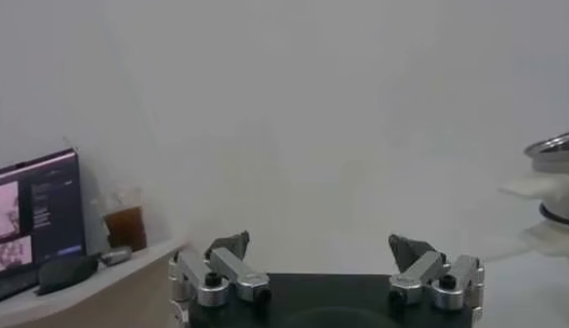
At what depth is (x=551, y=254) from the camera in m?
0.344

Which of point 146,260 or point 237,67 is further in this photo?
point 237,67

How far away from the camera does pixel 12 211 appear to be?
2.740ft

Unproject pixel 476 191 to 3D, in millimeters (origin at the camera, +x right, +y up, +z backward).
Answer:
(380, -53, -681)

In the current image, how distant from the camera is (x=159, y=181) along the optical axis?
813mm

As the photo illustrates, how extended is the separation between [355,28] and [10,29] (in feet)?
2.636

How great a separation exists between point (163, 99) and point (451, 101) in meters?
0.610

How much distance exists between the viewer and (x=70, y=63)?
838 millimetres

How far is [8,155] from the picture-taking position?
0.881 metres

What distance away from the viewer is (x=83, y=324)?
2.831 ft

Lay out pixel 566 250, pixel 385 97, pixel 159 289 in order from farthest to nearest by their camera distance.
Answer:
1. pixel 159 289
2. pixel 385 97
3. pixel 566 250

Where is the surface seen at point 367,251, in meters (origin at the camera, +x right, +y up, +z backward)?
(0.172, -0.180, -0.730)

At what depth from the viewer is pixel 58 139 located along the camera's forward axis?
85.4cm

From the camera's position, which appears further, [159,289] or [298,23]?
[159,289]

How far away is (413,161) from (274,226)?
32.0cm

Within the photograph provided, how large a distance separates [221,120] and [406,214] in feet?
1.429

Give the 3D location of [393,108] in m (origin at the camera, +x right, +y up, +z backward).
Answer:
(0.221, 0.112, -0.705)

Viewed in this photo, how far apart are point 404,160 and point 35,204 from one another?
0.813 meters

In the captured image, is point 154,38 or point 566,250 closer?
point 566,250

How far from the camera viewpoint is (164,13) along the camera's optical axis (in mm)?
787

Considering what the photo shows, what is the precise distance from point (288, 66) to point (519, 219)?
554mm

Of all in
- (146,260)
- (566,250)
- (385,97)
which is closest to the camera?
(566,250)

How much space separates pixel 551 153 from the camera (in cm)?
34.0
